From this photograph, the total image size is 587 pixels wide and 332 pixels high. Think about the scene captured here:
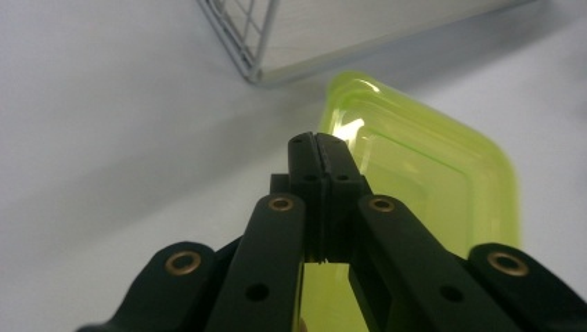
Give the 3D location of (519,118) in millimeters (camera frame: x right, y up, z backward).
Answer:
(199, 42, -262)

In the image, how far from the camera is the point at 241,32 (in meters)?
0.187

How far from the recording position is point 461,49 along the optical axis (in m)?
0.272

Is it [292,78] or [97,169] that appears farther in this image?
[292,78]

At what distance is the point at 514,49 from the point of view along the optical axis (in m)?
0.299

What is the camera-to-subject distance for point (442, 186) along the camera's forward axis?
186 millimetres

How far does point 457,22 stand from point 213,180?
10.81 inches

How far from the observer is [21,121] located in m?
0.145

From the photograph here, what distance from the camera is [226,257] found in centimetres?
6.6

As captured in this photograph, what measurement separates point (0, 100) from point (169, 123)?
77 mm

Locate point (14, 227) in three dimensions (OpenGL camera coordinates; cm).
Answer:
(-12.1, -2.7, -13.0)

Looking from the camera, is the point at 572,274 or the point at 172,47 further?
the point at 572,274

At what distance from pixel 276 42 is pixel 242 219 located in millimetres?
113

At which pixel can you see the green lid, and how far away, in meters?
[428, 187], 0.185 meters

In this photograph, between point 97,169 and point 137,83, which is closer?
point 97,169

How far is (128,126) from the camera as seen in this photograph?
0.159m

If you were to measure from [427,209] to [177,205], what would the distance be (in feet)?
0.482

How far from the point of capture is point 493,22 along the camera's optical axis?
0.996 feet
